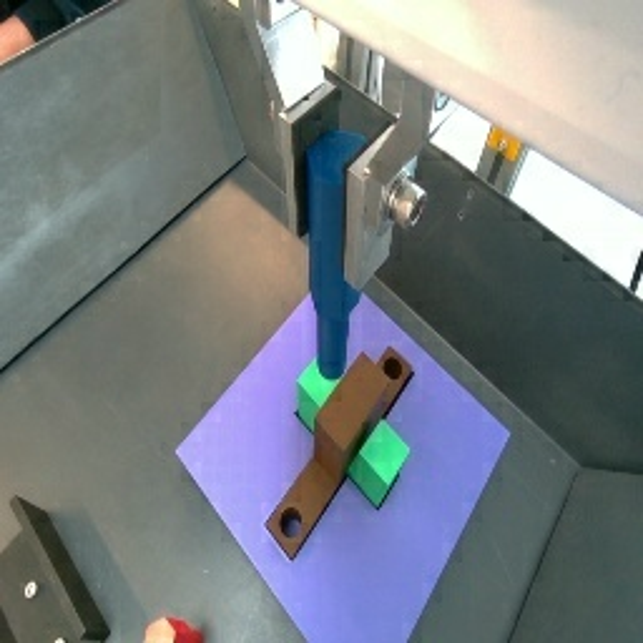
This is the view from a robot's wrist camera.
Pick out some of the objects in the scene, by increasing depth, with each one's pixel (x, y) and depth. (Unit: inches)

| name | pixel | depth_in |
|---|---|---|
| brown bracket | [367, 393] | 12.2 |
| green block | [383, 455] | 12.4 |
| purple square plate | [365, 573] | 13.0 |
| green block | [312, 388] | 13.3 |
| black metal bracket | [43, 596] | 14.2 |

